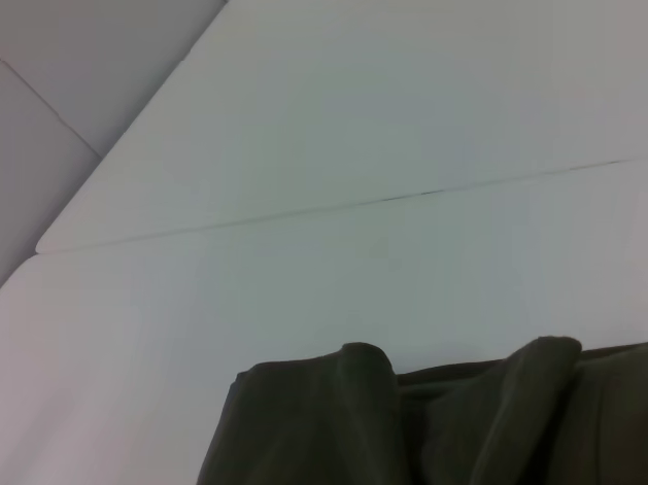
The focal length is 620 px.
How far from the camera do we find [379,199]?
43.8 cm

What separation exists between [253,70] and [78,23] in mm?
297

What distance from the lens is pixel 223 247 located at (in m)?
0.520

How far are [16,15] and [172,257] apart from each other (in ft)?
1.607

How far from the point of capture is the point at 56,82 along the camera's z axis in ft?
2.841

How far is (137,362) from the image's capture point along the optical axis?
1.548ft

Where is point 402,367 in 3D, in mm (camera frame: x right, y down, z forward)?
(40, 64, 321)

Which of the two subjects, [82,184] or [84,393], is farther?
[82,184]

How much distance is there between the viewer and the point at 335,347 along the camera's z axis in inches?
14.17

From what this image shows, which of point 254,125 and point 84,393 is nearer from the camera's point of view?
point 84,393

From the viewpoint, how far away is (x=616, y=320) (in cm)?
27.2

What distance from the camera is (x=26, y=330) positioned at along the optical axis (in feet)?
2.108

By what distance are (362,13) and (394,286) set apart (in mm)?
439

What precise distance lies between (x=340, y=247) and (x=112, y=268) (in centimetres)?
29.8

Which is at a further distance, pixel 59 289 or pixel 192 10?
pixel 192 10

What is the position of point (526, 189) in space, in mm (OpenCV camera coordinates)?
(116, -30, 359)

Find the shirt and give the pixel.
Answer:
[405,427]

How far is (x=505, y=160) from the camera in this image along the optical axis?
38.8 cm
